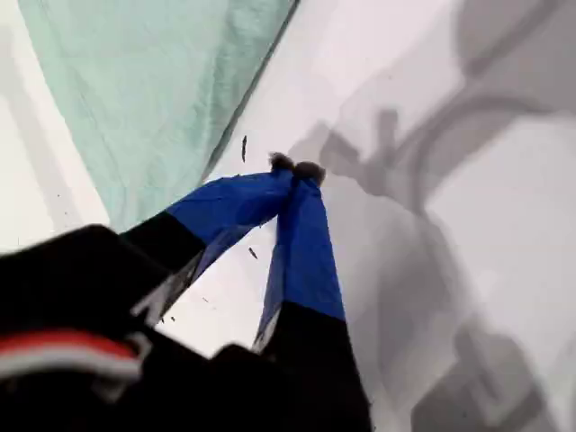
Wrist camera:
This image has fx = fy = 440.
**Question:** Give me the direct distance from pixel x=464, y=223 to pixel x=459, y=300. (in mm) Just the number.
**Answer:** 28

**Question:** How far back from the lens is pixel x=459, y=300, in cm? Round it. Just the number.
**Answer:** 16

